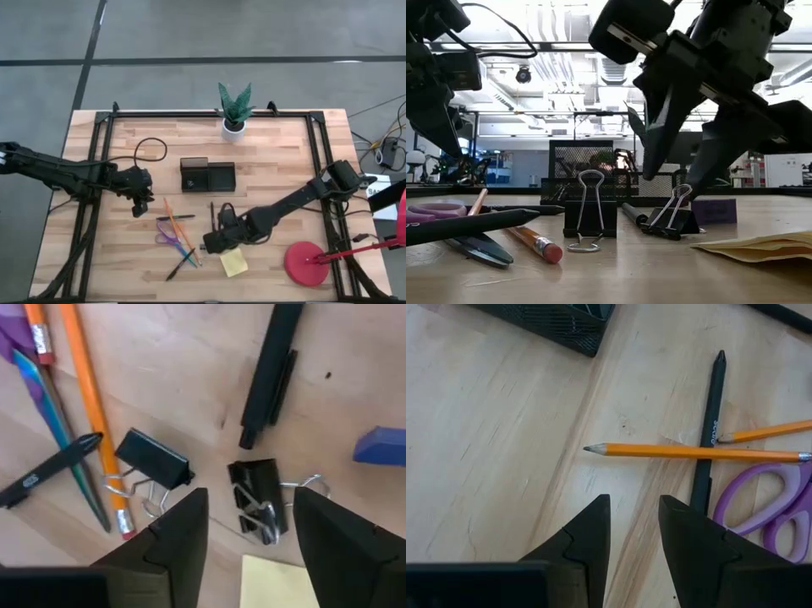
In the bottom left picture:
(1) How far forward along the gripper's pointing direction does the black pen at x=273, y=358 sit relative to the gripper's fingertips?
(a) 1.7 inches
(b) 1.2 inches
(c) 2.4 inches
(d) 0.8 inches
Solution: (d)
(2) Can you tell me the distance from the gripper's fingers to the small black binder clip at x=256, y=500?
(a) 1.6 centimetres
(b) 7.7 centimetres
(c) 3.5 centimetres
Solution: (a)
